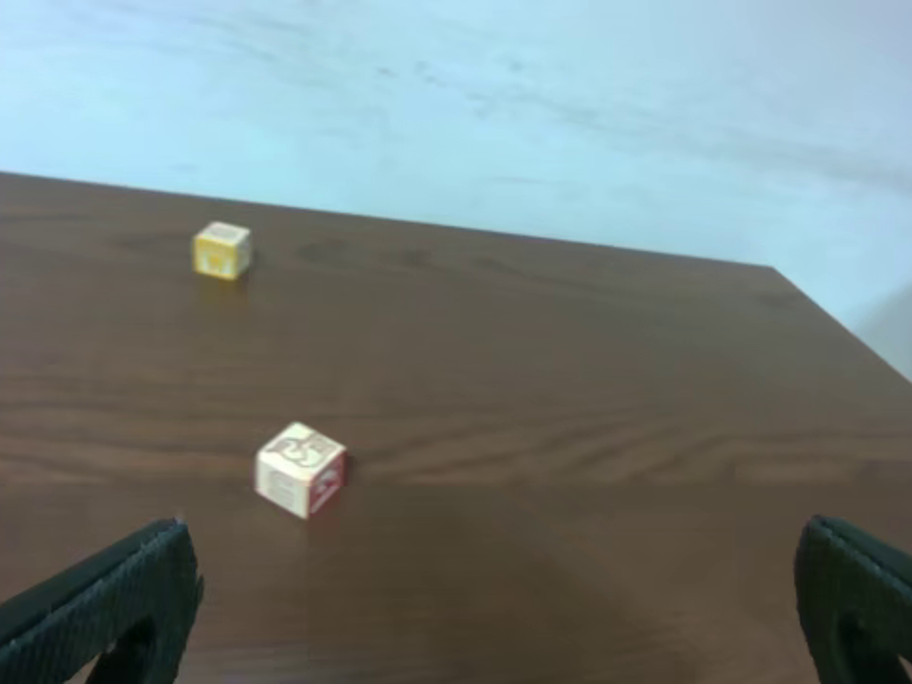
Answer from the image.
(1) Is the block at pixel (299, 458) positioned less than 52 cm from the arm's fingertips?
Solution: Yes.
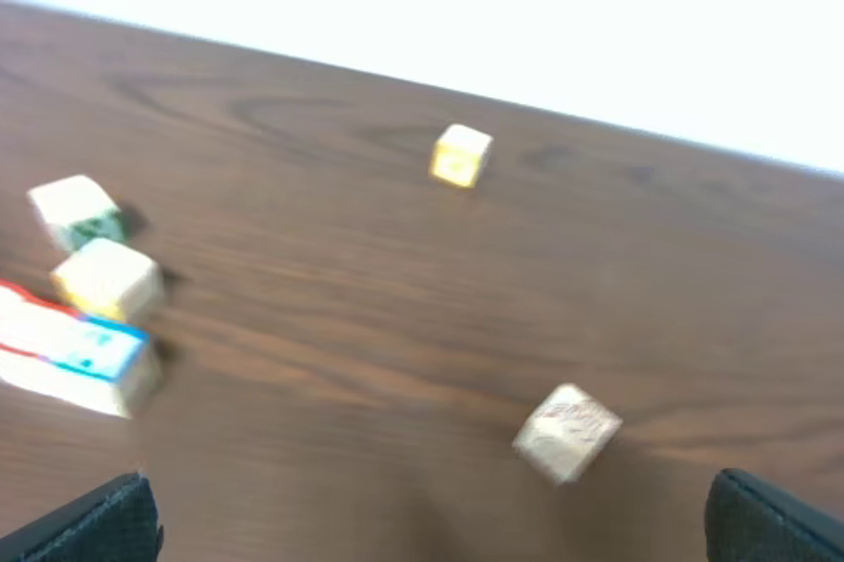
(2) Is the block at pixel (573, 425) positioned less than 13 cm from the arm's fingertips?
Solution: No.
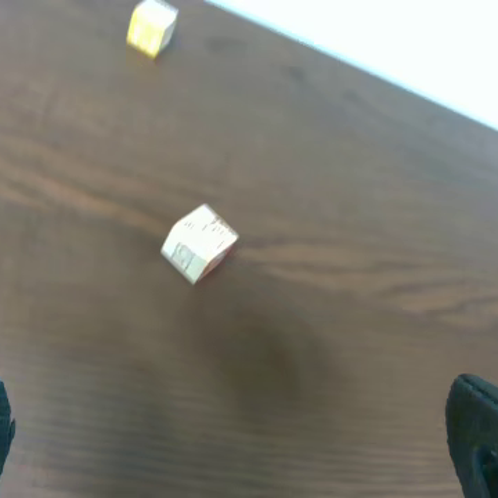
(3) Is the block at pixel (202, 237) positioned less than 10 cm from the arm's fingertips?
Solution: No.
